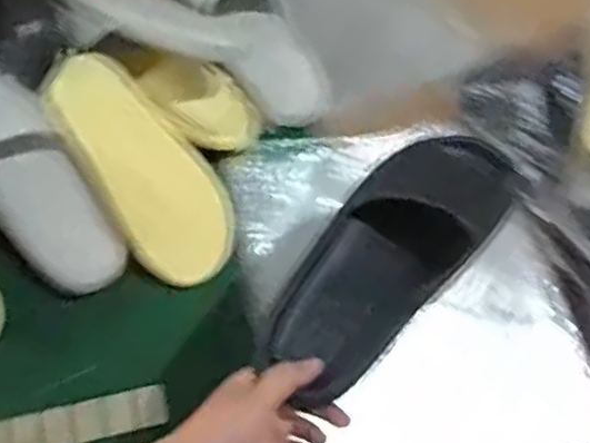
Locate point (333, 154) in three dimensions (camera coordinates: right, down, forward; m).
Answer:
(0.042, -0.073, 0.770)

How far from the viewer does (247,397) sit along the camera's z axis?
488 millimetres

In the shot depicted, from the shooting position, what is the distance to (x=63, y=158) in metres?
0.695

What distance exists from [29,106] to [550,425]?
23.45 inches

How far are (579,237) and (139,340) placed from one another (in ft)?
1.442

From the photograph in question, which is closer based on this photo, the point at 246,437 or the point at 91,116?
the point at 246,437

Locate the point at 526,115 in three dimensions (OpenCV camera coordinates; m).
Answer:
(0.240, -0.110, 0.738)

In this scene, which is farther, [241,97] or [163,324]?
[241,97]

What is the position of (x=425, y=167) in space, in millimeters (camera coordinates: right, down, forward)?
(107, -44, 586)

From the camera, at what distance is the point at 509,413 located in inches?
27.77

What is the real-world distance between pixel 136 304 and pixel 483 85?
0.432 meters

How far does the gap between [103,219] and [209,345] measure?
164mm

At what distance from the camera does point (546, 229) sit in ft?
2.395

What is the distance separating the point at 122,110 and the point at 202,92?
9.8cm

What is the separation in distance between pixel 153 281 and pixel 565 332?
0.421 meters

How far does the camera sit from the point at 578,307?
28.09 inches

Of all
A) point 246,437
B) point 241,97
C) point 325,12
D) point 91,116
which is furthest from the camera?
point 325,12

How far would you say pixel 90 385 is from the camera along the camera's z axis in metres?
0.711

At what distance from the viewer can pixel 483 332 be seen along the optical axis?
0.736 meters

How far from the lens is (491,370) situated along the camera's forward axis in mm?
725

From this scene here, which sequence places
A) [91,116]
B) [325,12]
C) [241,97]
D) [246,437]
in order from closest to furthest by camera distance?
[246,437] < [91,116] < [241,97] < [325,12]

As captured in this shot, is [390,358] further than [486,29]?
No

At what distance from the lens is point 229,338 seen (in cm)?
71.1
